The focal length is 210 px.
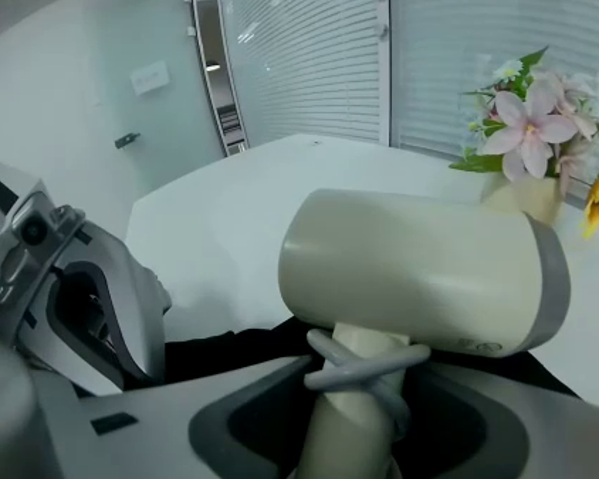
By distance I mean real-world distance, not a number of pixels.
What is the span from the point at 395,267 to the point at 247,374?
0.065 meters

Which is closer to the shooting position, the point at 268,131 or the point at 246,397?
the point at 246,397

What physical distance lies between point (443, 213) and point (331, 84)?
0.687m

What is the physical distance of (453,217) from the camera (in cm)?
6.6

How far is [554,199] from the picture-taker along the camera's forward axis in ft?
0.400

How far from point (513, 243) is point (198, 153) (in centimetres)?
239.9

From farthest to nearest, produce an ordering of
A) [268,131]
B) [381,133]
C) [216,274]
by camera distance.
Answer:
1. [268,131]
2. [381,133]
3. [216,274]

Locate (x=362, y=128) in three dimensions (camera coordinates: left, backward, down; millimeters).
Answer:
(-164, -556, -321)

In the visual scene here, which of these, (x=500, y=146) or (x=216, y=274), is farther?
(x=216, y=274)

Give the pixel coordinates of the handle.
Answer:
(339,464)

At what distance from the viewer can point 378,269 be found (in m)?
0.069

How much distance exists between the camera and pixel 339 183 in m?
0.357

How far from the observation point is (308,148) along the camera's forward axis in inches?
22.86

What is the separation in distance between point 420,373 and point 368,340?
2.3 centimetres

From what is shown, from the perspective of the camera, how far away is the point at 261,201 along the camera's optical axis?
36.5 centimetres

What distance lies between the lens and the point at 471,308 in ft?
0.173

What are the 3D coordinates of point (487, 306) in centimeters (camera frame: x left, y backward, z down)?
(-6.1, -5.0, 2.2)

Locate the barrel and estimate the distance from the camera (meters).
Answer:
[418, 272], 0.063 meters

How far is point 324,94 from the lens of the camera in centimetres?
62.2
